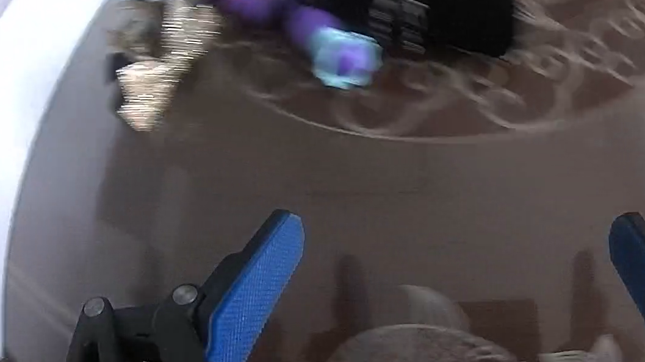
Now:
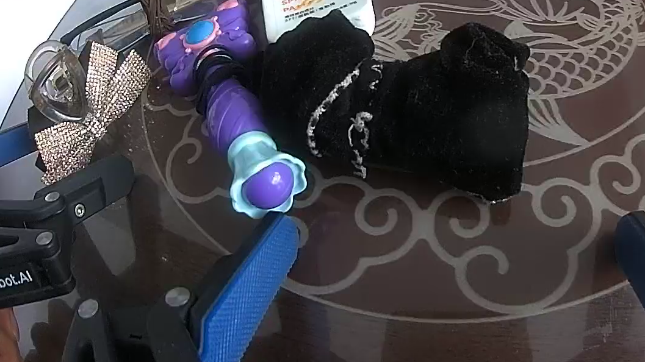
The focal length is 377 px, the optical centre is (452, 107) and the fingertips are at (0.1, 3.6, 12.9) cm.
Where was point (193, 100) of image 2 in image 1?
[262, 35]
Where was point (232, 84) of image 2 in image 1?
[307, 8]
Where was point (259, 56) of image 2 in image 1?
out of view
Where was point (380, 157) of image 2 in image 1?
[421, 41]
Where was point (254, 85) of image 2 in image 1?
[324, 6]
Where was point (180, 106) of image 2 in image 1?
[248, 40]
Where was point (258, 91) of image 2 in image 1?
[330, 9]
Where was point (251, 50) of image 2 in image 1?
out of view
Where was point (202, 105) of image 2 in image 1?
[278, 28]
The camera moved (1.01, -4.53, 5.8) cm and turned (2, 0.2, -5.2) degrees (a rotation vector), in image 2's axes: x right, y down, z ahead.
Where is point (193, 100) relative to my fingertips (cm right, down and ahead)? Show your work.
In image 1: (262, 35)
Lens distortion: too large to triangulate
Estimated depth ≈ 14.9 cm
Right of the camera ≈ -12.4 cm
Down from the camera ≈ -0.3 cm
From the fingertips = (right, down, depth) - fingertips = (-12.4, -0.3, 14.9) - (0.1, 3.6, 12.9) = (-12.5, -3.9, 2.0) cm
Between the fingers? no
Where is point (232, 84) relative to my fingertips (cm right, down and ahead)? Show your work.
In image 1: (307, 8)
Lens distortion: too large to triangulate
Estimated depth ≈ 12.1 cm
Right of the camera ≈ -8.1 cm
Down from the camera ≈ -0.8 cm
From the fingertips = (right, down, depth) - fingertips = (-8.1, -0.8, 12.1) - (0.1, 3.6, 12.9) = (-8.2, -4.4, -0.8) cm
Between the fingers? no
